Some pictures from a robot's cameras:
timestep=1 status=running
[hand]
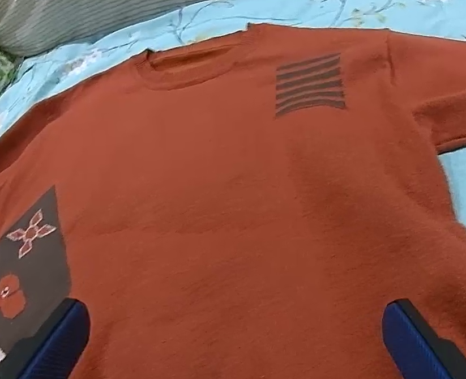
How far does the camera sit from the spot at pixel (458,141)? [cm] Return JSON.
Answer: {"result_cm": 21.0}
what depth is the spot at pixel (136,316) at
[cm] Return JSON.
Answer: {"result_cm": 19.3}
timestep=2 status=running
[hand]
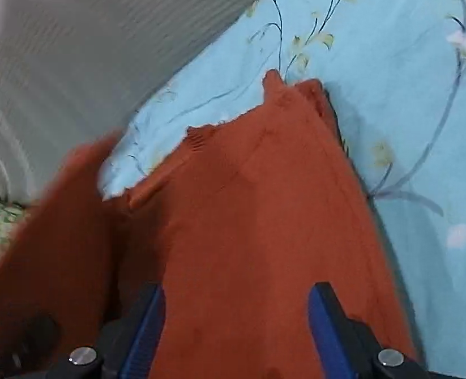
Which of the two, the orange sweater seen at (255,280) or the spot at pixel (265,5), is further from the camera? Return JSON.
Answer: {"result": "spot at pixel (265,5)"}
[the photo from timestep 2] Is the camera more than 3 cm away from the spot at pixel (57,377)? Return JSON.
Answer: {"result": true}
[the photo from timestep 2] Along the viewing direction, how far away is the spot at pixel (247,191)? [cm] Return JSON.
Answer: {"result_cm": 25.1}
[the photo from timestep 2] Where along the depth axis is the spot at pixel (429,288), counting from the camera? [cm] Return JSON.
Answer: {"result_cm": 12.7}
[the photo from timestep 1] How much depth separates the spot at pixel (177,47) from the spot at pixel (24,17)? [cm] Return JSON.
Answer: {"result_cm": 15.2}
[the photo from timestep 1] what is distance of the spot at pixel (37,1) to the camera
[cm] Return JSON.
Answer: {"result_cm": 53.6}
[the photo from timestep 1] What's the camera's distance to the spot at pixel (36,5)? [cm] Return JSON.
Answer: {"result_cm": 54.1}
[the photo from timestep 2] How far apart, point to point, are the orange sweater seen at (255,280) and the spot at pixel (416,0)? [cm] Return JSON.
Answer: {"result_cm": 21.9}
